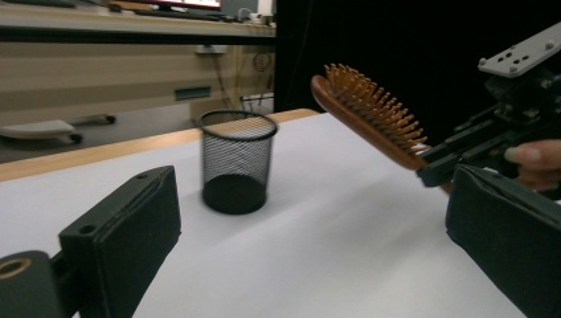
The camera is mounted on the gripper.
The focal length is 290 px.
lens-to-spot at (192, 207) distance (m): 0.330
lens-to-spot at (245, 216) distance (m): 0.325
lens-to-spot at (168, 94) distance (m): 1.493
lens-to-spot at (222, 278) distance (m): 0.247
